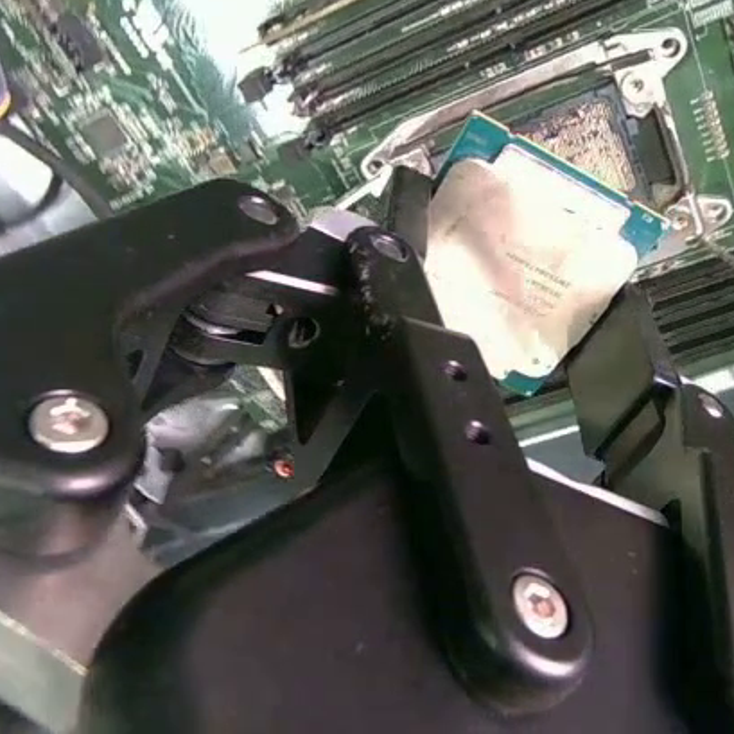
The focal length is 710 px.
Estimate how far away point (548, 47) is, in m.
0.204
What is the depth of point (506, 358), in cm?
16.0
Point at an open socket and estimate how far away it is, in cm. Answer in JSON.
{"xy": [596, 137], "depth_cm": 21.4}
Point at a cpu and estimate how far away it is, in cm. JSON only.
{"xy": [532, 259], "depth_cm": 14.6}
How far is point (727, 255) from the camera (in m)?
0.236
